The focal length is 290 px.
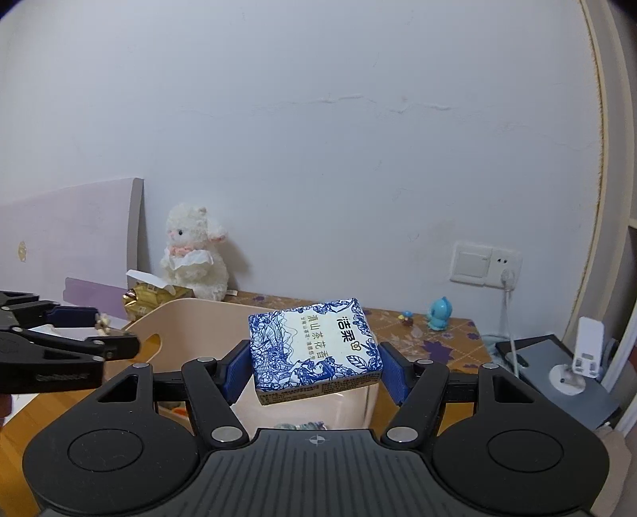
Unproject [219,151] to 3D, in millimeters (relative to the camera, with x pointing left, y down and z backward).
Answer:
(220, -295, -615)

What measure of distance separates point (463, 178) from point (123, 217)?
82.0 cm

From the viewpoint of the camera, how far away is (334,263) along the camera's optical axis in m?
0.658

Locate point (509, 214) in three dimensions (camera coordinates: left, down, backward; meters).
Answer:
(-0.423, -0.143, -0.540)

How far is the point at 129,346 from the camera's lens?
19.6 centimetres

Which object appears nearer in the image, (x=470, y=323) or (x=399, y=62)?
(x=399, y=62)

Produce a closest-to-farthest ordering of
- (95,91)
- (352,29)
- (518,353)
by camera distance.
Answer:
(352,29) < (518,353) < (95,91)

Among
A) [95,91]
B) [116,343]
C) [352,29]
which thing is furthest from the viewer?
[95,91]

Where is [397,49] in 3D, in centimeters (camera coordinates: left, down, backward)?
(-17.0, -47.8, -46.5)

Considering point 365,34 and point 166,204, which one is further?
point 166,204

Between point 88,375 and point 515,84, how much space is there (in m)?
0.800

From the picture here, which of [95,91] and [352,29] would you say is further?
[95,91]

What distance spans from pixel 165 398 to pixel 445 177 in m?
0.614

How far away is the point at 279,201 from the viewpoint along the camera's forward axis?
0.632 metres

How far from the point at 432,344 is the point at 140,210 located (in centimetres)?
79.4

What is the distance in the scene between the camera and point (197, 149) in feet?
2.038

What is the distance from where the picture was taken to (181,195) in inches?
26.38

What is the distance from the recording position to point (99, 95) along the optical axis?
0.601m

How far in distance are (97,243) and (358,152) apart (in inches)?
28.96

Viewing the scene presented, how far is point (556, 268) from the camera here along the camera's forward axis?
550mm

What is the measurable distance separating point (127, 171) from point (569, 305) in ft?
4.107

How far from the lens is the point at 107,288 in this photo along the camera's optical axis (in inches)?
27.40

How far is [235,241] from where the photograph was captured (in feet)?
2.250
